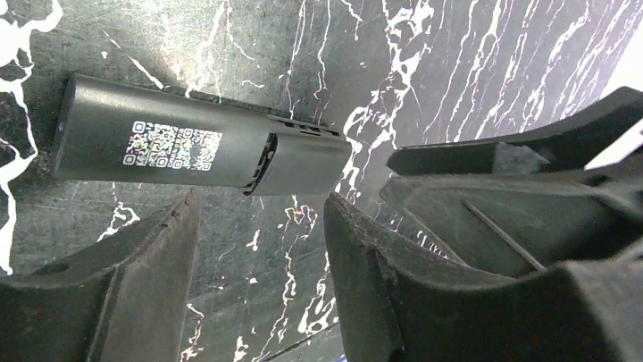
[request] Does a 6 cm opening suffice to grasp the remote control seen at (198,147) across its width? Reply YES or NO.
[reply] YES.
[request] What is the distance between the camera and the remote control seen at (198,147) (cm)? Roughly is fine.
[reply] ~17 cm.
